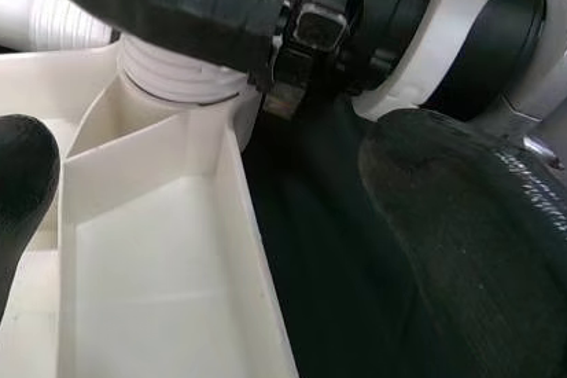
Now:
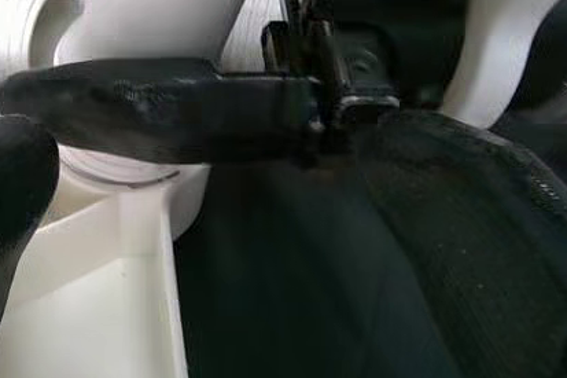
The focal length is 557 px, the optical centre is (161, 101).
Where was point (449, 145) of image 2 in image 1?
on the gripper
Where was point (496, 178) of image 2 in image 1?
on the gripper
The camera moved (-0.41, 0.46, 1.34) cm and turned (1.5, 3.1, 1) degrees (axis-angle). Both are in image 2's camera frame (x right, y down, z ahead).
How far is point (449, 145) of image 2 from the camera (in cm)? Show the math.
Match in image 1: it moves with the camera, so can't triangulate
Depth ~ 7.9 cm
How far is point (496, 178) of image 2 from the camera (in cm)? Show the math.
Match in image 1: it moves with the camera, so can't triangulate
Depth ~ 7.0 cm
